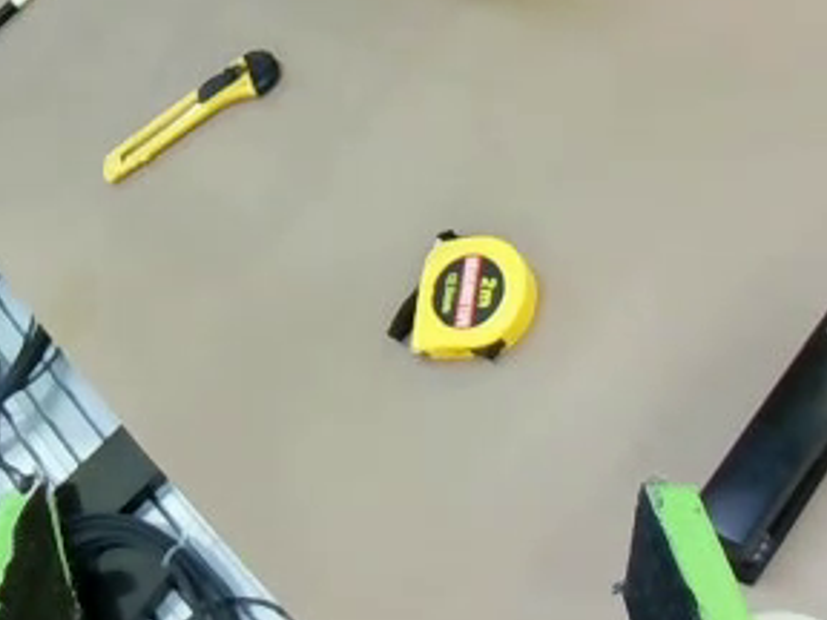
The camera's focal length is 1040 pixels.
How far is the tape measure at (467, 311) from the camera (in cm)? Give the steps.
Real size ≈ 6.3 cm
Edge pixels: (444, 357), (504, 242)
Apparent size = √((504 − 444)² + (357 − 242)²) = 130 px
Depth = focal length × real size / apparent size = 1040 × 6.3 / 130 = 50.4 cm
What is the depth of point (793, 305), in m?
0.437
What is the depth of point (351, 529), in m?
0.501
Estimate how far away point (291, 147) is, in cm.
63.9
